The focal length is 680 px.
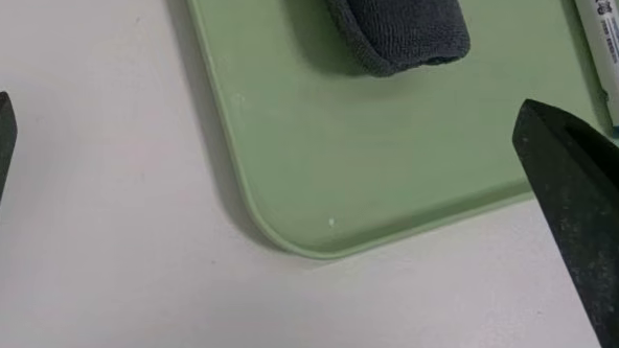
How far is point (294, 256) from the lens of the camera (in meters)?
0.287

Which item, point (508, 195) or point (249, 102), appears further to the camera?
point (508, 195)

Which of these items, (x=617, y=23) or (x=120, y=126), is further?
(x=617, y=23)

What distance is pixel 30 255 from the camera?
0.250m

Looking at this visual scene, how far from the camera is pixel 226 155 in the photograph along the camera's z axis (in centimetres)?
28.2

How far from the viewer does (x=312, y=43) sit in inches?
11.80

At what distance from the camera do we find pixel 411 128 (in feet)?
1.021

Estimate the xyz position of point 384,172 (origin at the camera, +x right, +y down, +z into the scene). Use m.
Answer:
(0.031, -0.001, 0.304)

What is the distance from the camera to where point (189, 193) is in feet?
0.902

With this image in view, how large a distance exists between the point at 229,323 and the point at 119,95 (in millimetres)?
103

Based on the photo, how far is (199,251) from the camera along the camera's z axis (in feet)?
0.896

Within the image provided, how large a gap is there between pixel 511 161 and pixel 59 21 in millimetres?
212

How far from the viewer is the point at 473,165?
0.320 metres

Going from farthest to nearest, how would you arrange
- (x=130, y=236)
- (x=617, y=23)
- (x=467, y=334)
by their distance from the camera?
1. (x=617, y=23)
2. (x=467, y=334)
3. (x=130, y=236)

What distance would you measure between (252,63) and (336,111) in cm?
4.2

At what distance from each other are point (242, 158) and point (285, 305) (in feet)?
0.208

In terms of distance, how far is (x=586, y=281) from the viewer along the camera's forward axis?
111 millimetres

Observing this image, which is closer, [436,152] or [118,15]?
[118,15]

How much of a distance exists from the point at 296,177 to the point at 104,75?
3.59 inches

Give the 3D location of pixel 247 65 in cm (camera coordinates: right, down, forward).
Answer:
(-2.7, -4.7, 28.8)

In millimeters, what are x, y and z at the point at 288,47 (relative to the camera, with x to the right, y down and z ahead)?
(-10, -56, 296)

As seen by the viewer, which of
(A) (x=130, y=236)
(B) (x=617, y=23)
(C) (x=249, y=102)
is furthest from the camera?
(B) (x=617, y=23)

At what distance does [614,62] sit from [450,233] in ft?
0.378
